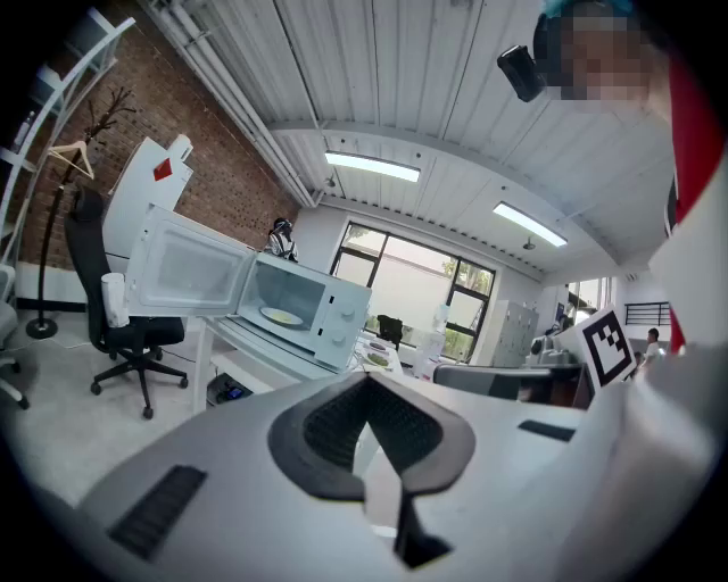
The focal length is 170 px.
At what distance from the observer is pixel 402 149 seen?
5.519 feet

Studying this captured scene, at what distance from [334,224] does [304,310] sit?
9.367ft

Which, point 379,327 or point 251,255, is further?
point 379,327

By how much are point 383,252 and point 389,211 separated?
2.619 feet

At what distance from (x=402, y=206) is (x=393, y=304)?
71.53 inches

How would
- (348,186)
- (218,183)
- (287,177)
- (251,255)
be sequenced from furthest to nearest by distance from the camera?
(348,186), (287,177), (218,183), (251,255)

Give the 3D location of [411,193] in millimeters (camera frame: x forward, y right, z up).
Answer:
(2448, 724, 1457)

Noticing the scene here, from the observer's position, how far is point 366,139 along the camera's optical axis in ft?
4.905

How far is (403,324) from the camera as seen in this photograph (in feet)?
10.441

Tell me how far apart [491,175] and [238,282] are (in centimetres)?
224.1

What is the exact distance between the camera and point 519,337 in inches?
92.13

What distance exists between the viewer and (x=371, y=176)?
2352mm

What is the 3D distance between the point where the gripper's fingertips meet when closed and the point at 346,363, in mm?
350

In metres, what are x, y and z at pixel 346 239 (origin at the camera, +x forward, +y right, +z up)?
(3.333, -0.375, 0.942)

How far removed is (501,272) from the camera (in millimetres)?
2916

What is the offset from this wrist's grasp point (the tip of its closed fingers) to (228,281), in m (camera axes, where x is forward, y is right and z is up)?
(0.316, -0.413, 0.068)

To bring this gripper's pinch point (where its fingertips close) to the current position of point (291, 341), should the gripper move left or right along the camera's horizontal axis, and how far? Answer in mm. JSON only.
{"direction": "left", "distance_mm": 224}

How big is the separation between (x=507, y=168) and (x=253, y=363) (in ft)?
8.511

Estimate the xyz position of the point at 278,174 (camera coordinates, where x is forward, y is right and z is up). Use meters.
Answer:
(2.277, -1.393, 1.795)

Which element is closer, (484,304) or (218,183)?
(218,183)

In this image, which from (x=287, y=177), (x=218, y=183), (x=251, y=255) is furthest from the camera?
(x=287, y=177)

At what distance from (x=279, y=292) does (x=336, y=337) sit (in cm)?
42.8

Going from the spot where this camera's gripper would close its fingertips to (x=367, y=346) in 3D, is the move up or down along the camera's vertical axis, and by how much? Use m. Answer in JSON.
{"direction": "down", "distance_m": 0.231}

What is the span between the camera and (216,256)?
0.365 m

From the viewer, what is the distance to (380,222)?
321.8 centimetres

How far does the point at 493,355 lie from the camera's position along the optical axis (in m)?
2.367

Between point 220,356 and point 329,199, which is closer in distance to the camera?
point 220,356
